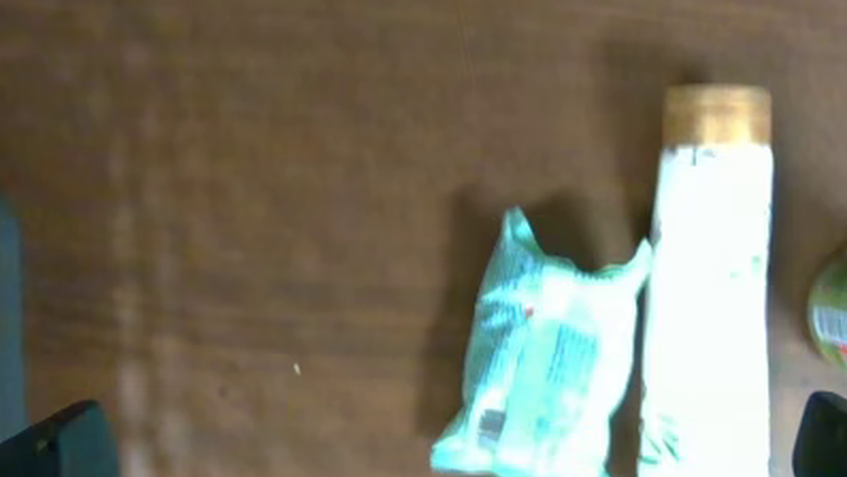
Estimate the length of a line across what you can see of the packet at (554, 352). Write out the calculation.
Real span ≈ 7.3 cm
Opposite edges: (470, 339), (630, 364)
Apparent span = √((630 − 470)² + (364 − 339)²) = 162 px
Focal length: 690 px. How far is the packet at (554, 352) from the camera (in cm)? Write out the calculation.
Depth = focal length × real span / apparent span = 690 × 7.3 / 162 = 31.1 cm
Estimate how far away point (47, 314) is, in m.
0.33
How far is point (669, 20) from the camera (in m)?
0.36
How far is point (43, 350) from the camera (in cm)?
33.0
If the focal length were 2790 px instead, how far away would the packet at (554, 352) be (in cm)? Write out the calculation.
Depth = focal length × real span / apparent span = 2790 × 7.3 / 162 = 125.7 cm
